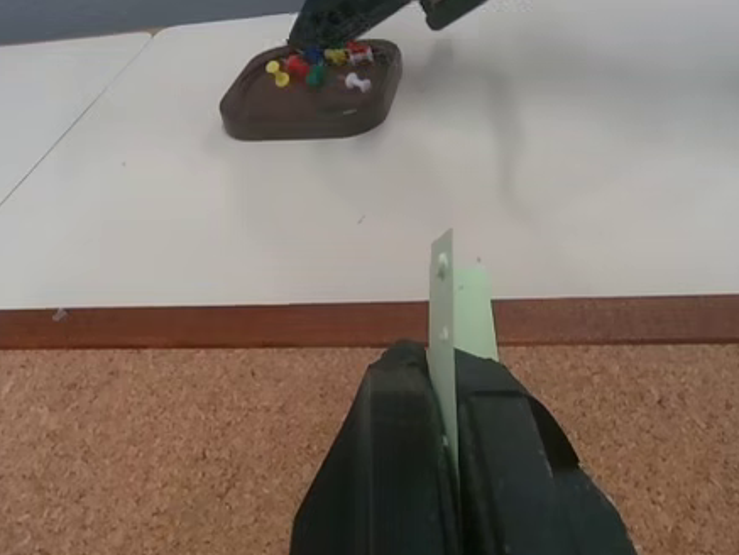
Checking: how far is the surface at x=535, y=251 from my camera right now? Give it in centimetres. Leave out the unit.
24.2

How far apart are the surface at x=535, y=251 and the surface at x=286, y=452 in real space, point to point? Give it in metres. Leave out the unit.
0.118

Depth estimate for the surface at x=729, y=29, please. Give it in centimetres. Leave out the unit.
36.5

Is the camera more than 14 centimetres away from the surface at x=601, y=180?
yes

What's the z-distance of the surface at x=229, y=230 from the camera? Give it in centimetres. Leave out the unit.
28.7

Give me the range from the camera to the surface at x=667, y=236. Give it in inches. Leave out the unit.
9.4

